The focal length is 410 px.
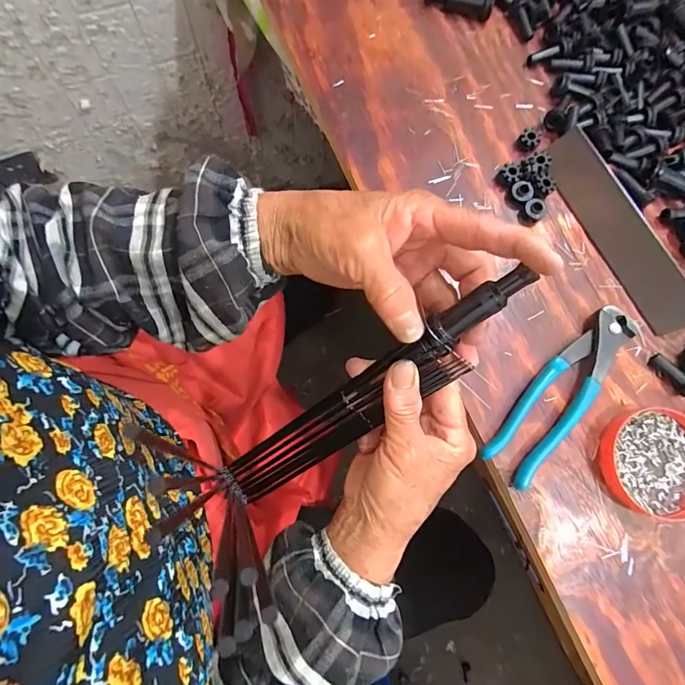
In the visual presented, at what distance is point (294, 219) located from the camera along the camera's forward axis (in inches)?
9.67

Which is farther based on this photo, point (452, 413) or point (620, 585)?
point (620, 585)

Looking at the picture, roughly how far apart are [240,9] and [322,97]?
0.307 metres

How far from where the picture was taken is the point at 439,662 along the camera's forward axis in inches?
37.18

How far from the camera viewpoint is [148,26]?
0.653m

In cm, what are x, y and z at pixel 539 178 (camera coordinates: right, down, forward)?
(17.2, -14.3, 36.2)

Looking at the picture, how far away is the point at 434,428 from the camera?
0.274 metres

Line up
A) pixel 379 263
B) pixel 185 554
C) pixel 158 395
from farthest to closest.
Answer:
pixel 158 395, pixel 185 554, pixel 379 263

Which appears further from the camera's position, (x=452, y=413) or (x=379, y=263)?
(x=452, y=413)

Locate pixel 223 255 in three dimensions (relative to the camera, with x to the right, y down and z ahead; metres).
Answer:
(-0.071, -0.051, 0.245)

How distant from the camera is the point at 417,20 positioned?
0.418 m

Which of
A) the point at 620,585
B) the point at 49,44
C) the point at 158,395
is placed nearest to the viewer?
the point at 620,585

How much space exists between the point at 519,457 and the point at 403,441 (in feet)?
0.400

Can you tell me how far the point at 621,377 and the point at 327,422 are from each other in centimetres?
24.2

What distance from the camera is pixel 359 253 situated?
222mm

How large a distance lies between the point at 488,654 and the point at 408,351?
104.8 cm

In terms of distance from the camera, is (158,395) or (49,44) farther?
(49,44)

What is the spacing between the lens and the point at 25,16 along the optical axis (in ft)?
1.861

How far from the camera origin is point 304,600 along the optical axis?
249 mm

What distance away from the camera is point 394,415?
0.824 feet

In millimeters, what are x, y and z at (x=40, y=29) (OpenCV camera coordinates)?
(-428, -443, 587)

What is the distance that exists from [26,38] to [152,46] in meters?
0.175

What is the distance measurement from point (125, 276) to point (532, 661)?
1.180 meters
